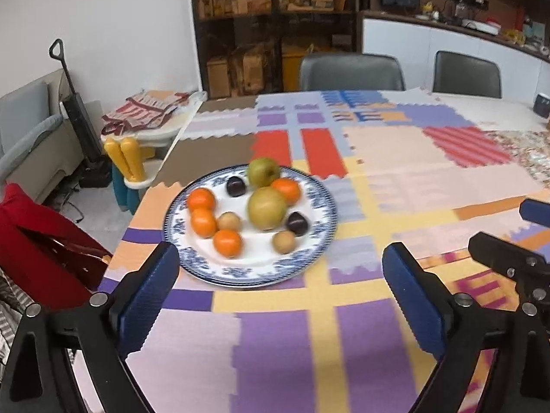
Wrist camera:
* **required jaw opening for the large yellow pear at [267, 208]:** 5 cm
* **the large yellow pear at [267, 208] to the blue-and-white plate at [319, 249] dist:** 7 cm
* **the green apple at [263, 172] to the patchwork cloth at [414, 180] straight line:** 24 cm
